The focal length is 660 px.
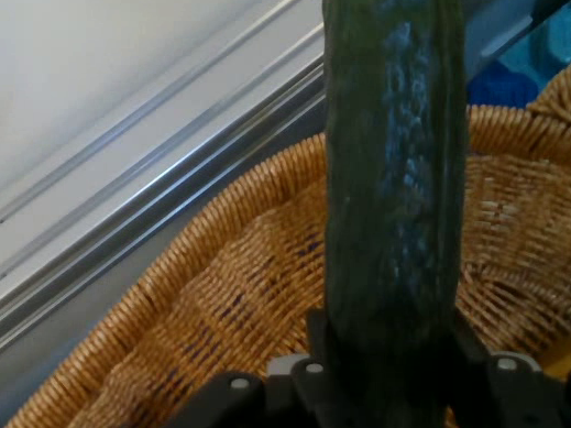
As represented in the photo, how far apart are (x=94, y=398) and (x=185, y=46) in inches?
10.76

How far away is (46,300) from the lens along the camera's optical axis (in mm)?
401

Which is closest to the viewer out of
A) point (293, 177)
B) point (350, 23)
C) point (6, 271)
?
point (350, 23)

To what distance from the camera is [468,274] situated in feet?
1.06

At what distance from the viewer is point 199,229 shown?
28.5cm

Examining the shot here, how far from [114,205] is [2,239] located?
0.241 ft

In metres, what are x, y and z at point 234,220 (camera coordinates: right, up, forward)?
(-0.022, -0.003, 0.291)

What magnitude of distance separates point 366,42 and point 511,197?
192mm

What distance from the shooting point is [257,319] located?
12.07 inches

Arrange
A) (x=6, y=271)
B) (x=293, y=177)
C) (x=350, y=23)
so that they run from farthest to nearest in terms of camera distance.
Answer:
(x=6, y=271)
(x=293, y=177)
(x=350, y=23)

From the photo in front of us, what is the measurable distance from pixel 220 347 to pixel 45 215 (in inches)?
7.04

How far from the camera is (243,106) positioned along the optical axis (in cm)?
43.3

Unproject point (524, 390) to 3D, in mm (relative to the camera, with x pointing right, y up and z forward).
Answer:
(42, -31, 120)

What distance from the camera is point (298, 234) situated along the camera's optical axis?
307 mm

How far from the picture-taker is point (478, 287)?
322 mm

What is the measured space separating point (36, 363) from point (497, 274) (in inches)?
11.23

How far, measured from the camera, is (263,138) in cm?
44.0

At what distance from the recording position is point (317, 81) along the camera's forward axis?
0.45m

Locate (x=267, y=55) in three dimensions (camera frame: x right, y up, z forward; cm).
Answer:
(-1.2, 10.6, 44.8)

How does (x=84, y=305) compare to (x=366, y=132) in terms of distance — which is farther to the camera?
(x=84, y=305)

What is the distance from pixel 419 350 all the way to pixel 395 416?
0.68 inches

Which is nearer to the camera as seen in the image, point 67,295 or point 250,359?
point 250,359

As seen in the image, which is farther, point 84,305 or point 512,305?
point 84,305
